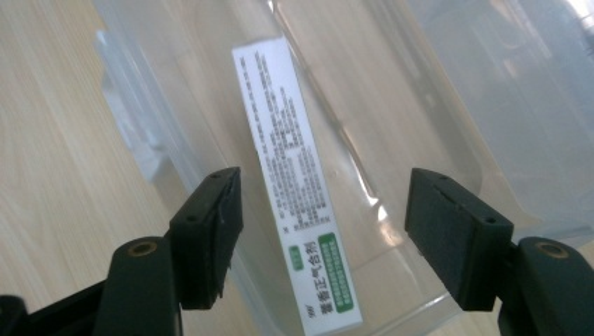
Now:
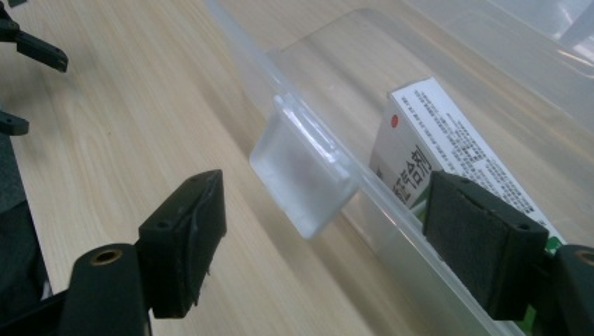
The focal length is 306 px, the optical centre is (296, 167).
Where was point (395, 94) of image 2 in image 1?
[236, 52]
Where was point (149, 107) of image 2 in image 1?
out of view
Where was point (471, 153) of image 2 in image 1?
[288, 138]
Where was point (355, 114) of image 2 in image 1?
[257, 36]
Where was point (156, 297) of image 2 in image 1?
on the gripper
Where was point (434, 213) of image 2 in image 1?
on the gripper
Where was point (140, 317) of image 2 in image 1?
on the gripper
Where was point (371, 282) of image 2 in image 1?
hidden
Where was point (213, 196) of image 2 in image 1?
on the gripper
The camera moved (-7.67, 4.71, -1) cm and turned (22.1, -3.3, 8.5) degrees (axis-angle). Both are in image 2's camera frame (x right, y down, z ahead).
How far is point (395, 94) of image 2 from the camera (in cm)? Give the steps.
Same point in image 1: (236, 52)
Lens distortion: small
Without the rotation = (236, 52) rotated by (-22.1, 3.3, -8.5) degrees = (250, 183)
Shift in x = 250 - 395 = -145 px
Pixels from centre = 250 - 296 = -46 px
Depth = (focal length * move right - pixels from centre * move ahead) / shift = (306 * (-7.67) - (-46) * (-1)) / (-145) = (-2347.02 - 46) / (-145) = -2393.02 / (-145) = 16.5 cm
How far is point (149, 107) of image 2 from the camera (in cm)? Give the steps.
Same point in image 1: out of view, so can't triangulate
Depth: about 29.7 cm
